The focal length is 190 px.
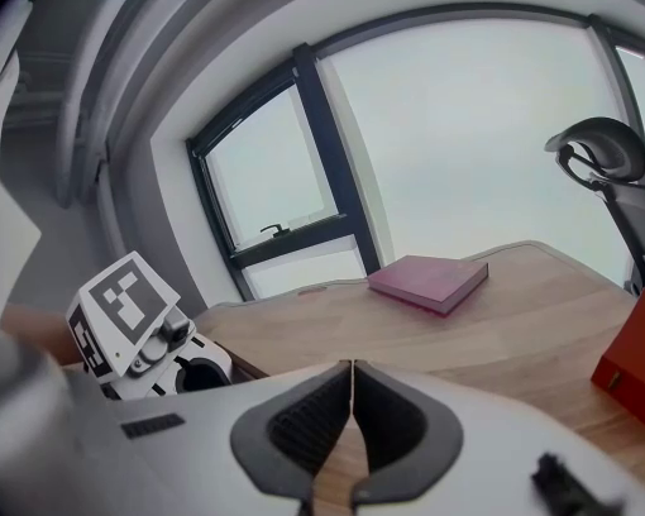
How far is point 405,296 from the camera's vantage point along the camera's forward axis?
341mm

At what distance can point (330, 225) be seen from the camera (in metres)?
0.89

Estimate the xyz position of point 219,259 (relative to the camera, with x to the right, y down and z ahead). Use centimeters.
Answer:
(-67.3, 0.8, 120.1)

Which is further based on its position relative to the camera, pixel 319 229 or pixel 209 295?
pixel 209 295

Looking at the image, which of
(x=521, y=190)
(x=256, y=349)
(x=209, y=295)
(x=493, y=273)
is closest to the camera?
(x=493, y=273)

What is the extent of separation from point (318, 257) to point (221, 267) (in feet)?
2.16

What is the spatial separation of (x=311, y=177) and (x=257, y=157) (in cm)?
36.0

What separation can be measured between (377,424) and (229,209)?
4.514ft

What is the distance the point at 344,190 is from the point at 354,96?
45.7 centimetres

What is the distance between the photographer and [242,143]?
1.01m

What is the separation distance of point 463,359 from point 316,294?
17.98 inches

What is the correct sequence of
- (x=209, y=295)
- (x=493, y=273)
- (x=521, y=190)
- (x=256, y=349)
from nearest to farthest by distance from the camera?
(x=493, y=273) → (x=256, y=349) → (x=521, y=190) → (x=209, y=295)

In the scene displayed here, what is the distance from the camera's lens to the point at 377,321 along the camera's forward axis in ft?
1.07

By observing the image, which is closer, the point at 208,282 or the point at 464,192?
the point at 464,192

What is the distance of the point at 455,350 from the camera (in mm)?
191

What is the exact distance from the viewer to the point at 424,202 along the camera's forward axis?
76.0 centimetres

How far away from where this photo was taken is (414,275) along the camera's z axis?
0.38m

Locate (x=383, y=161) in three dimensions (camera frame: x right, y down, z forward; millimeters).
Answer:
(262, -438, 776)

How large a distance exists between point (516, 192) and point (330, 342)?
3.196 feet

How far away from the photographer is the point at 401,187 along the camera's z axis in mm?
782

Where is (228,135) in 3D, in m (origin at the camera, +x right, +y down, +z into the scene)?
(-0.585, -0.731, 1.022)

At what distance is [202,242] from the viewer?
1.12 meters
